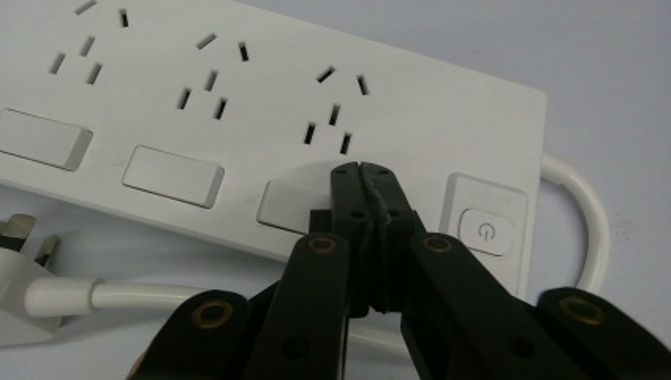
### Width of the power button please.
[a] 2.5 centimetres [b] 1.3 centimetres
b

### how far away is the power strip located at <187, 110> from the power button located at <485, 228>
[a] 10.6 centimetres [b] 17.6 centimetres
a

